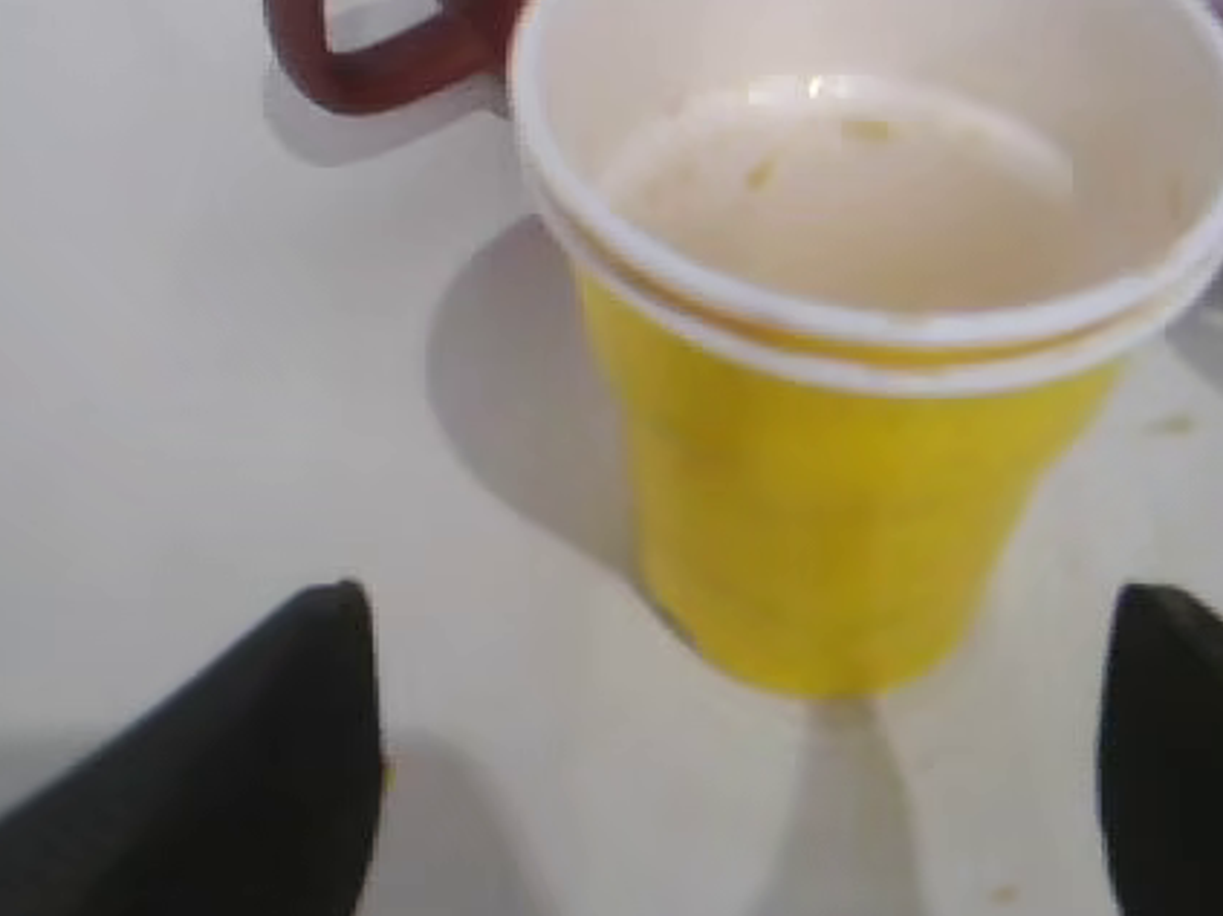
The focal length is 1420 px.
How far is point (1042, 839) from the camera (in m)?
0.168
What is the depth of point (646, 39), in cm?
16.1
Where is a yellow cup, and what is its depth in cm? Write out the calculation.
Pixel: (839, 466)
Opposite edges: (521, 24), (1088, 419)
Apparent span = sqrt((1088 - 521)^2 + (419 - 24)^2) = 691 px
Physical span: about 6.7 cm
Depth = focal length * physical span / apparent span = 1420 * 6.7 / 691 = 13.8 cm
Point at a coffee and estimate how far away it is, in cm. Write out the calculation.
Pixel: (886, 195)
Opposite edges: (613, 161), (1083, 220)
Apparent span = sqrt((1083 - 613)^2 + (220 - 161)^2) = 474 px
Physical span: about 5.3 cm
Depth = focal length * physical span / apparent span = 1420 * 5.3 / 474 = 15.9 cm
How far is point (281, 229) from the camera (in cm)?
23.7
